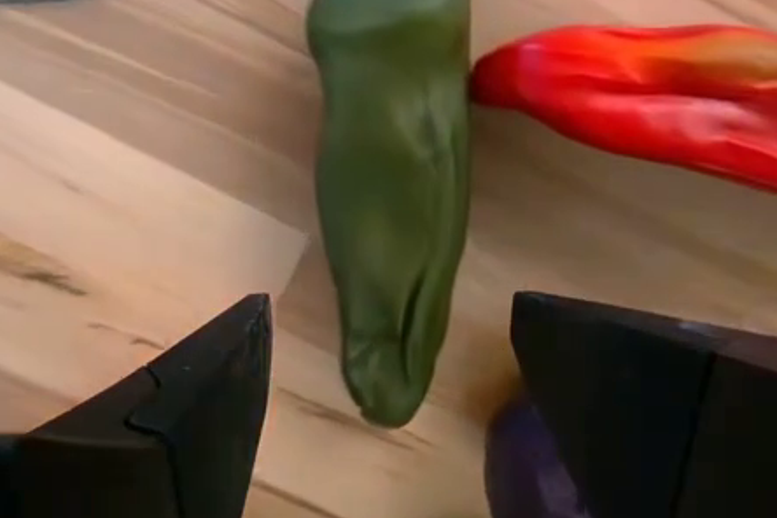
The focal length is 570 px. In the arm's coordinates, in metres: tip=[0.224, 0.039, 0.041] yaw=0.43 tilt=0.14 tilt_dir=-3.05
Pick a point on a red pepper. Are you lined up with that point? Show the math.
Red pepper: pixel (683, 86)
Going straight down, the gripper lands at: (399, 267)
Offset right in the picture ≈ 0.058 m
Offset up in the picture ≈ 0.040 m
Picture right, in the arm's axes = (cos(yaw), sin(yaw)) = (cos(0.43), sin(0.43)) = (0.909, 0.417)
Picture up, in the arm's axes = (-sin(yaw), cos(yaw)) = (-0.417, 0.909)
Move = offset right × picture right + offset up × picture up = 0.058 × (0.909, 0.417) + 0.040 × (-0.417, 0.909) = (0.036, 0.061) m
New position = tip + move = (0.224, 0.039) + (0.036, 0.061) = (0.260, 0.100) m
Length of the move = √(0.036² + 0.061²) = 0.071 m
Lined up (within 0.02 m)? 0.071 ≥ 0.02, so no
